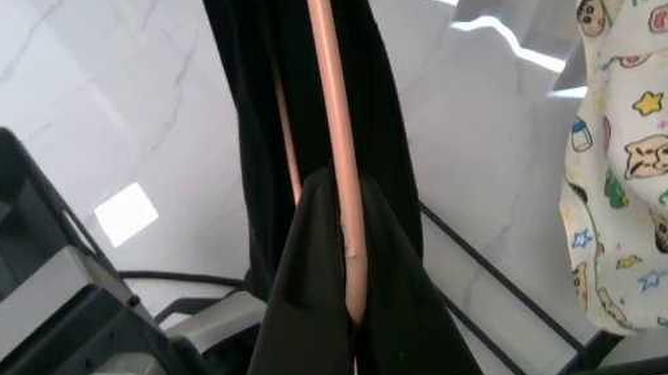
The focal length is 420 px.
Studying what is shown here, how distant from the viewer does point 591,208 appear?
1.702 ft

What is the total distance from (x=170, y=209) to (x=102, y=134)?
1.249ft

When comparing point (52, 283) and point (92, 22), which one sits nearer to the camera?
point (52, 283)

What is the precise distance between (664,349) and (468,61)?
35.38 inches

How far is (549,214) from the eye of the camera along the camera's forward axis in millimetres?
1117

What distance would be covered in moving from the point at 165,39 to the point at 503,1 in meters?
1.12

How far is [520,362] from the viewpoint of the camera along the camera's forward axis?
0.97 metres

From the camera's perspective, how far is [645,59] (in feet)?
1.39

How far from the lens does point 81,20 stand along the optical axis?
1.50 meters

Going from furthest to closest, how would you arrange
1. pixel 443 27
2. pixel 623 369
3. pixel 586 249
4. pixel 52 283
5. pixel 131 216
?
1. pixel 443 27
2. pixel 131 216
3. pixel 623 369
4. pixel 586 249
5. pixel 52 283

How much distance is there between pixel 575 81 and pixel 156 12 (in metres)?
1.41

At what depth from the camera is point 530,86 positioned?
1.28m

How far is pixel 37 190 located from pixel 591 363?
3.580 feet

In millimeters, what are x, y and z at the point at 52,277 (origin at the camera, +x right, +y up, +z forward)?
(-266, -85, 372)

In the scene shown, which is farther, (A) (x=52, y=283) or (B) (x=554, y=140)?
(B) (x=554, y=140)

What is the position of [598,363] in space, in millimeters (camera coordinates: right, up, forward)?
(576, -386, 942)

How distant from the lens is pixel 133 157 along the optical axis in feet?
4.09

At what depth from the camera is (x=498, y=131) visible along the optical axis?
1.23 m

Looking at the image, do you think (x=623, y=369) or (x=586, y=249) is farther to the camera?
(x=623, y=369)

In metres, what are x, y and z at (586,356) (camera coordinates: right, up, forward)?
(0.556, -0.373, 0.951)

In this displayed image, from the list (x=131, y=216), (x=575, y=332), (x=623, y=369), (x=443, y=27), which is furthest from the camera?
(x=443, y=27)

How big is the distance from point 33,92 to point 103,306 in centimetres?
137.7

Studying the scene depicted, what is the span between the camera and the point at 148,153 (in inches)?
49.21
